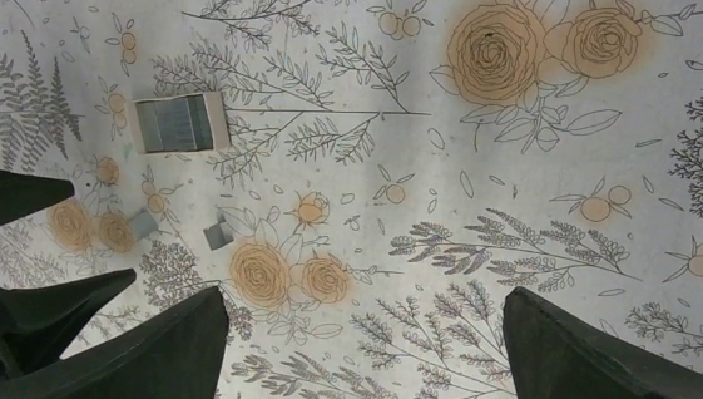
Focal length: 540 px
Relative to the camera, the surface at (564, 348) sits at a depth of 4 in.
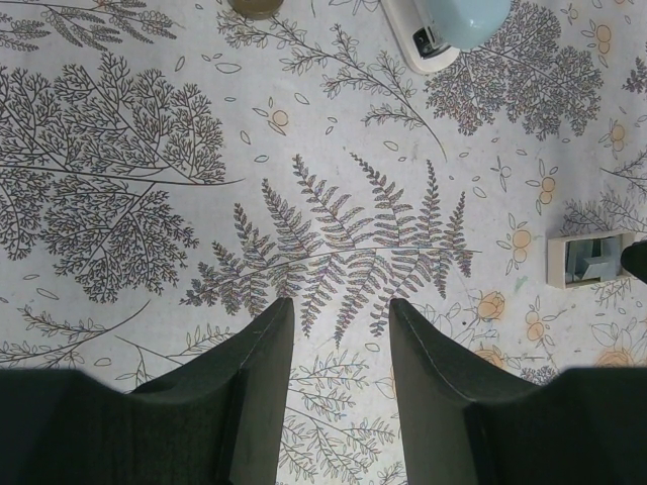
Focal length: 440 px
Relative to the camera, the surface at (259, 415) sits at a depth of 3 in.
